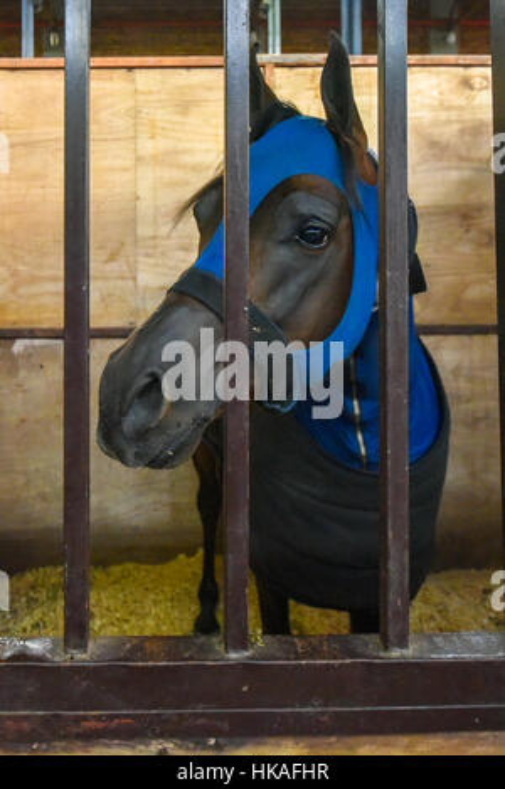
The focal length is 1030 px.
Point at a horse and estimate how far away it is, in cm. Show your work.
Position in the image: (305, 312)
Endpoints: (285, 630), (330, 39)
Apparent span = √((330 - 285)² + (630 - 39)²) = 593 px
Real span ≈ 147.0 cm
Distance from the camera = focal length · real span / apparent span = 1030 · 147.0 / 593 = 255.3 cm
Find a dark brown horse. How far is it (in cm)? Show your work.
Position in the image: (305, 315)
Endpoints: (214, 628), (335, 37)
Apparent span = √((335 - 214)² + (628 - 37)²) = 603 px
Real span ≈ 145.0 cm
Distance from the camera = focal length · real span / apparent span = 1030 · 145.0 / 603 = 247.7 cm
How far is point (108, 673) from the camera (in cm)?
183.0
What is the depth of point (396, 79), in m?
1.884
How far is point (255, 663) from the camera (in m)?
1.837
